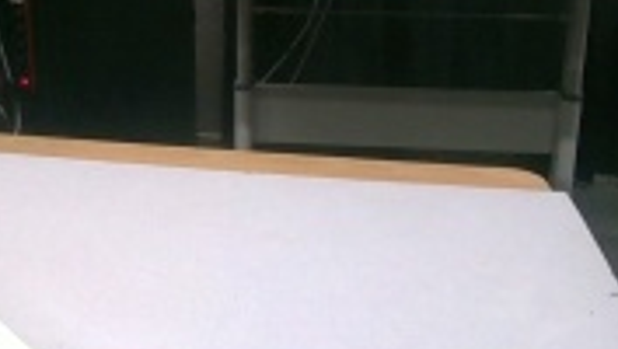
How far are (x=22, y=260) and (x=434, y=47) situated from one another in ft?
6.56

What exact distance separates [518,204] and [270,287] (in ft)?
0.62

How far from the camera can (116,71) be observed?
2290mm

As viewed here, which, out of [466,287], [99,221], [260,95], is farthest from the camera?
[260,95]

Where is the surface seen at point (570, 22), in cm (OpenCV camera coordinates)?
(59.5, -35.3, 180.6)

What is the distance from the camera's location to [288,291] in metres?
0.37

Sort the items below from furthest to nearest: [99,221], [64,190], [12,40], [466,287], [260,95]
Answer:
1. [12,40]
2. [260,95]
3. [64,190]
4. [99,221]
5. [466,287]

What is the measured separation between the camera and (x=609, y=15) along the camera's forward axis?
90.03 inches

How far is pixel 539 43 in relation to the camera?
2257 mm

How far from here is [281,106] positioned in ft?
6.54

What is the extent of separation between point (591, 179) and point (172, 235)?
2.25 meters

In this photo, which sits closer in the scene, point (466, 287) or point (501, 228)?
point (466, 287)

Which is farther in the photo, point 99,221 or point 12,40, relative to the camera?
point 12,40

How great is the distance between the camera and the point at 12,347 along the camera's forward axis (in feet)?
0.85

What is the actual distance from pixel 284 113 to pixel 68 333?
1.69 m

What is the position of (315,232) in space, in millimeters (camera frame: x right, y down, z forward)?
(2, 31, 434)

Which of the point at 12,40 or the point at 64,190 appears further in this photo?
the point at 12,40

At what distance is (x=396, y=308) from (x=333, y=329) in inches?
1.39

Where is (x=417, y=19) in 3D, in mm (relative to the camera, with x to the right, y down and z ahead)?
(311, -457, 2247)

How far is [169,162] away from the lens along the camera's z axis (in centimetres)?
57.3

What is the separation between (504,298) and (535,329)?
0.088 ft

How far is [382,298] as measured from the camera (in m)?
0.37

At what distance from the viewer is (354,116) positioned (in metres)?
1.99
